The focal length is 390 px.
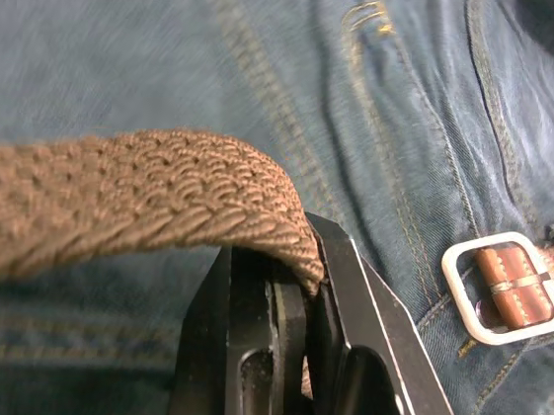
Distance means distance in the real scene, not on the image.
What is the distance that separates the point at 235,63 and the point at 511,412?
0.614 ft

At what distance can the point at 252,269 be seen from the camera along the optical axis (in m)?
0.069

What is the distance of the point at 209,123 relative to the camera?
0.460 ft

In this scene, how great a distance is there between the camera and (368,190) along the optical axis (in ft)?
0.545

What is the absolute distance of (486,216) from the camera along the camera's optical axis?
0.651 feet

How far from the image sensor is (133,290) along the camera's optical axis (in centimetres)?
11.4

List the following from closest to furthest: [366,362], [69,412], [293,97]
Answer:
[366,362]
[69,412]
[293,97]

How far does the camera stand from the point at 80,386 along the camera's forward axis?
0.103 m

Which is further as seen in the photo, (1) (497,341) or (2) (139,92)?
(1) (497,341)

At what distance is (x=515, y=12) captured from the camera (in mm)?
273

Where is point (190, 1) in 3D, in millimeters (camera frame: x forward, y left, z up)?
(146, 33, 78)

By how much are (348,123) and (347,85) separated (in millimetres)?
18

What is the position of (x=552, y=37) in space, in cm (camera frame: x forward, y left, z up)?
(29.0, -20.3, 12.6)

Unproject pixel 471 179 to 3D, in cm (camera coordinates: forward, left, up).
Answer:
(20.0, -9.9, 1.4)

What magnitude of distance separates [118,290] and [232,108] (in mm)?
75

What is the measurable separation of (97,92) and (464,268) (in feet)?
0.532

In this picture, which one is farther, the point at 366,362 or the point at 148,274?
the point at 148,274

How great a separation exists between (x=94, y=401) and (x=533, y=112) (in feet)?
0.975

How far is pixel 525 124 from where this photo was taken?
0.253 m

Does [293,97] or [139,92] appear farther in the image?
[293,97]

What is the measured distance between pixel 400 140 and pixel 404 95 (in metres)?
0.026

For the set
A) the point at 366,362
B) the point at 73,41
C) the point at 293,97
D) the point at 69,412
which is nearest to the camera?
the point at 366,362

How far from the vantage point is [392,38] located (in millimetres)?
197
